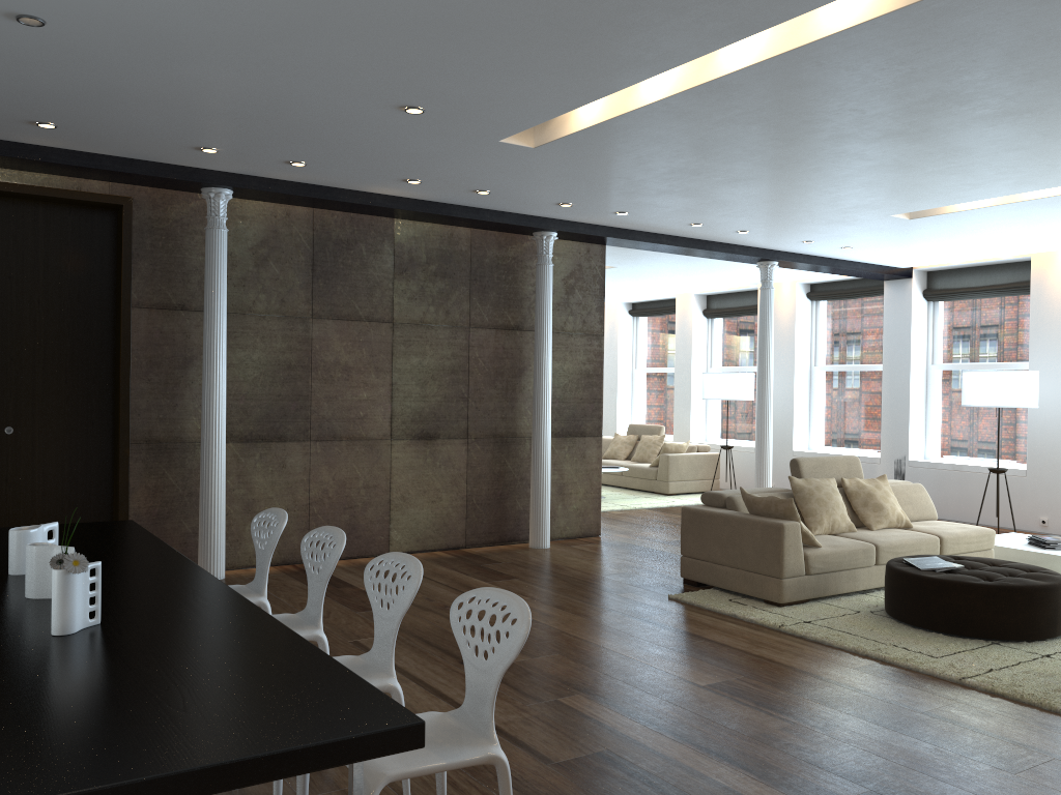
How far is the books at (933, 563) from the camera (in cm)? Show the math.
Opposite edges: (905, 563), (959, 563)
Real span ≈ 34.9 cm
Apparent span = 959 - 905 = 54 px
Focal length ≈ 920 px
Distance = focal length · real span / apparent span = 920 · 34.9 / 54 = 594.6 cm
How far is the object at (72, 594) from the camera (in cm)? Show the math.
Opposite edges: (75, 553), (74, 633)
Real span ≈ 23.1 cm
Apparent span = √((75 - 74)² + (633 - 553)²) = 80 px
Distance = focal length · real span / apparent span = 920 · 23.1 / 80 = 265.6 cm
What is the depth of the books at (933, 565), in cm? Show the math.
Opposite edges: (905, 563), (961, 564)
Real span ≈ 36.5 cm
Apparent span = √((961 - 905)² + (564 - 563)²) = 56 px
Distance = focal length · real span / apparent span = 920 · 36.5 / 56 = 599.6 cm
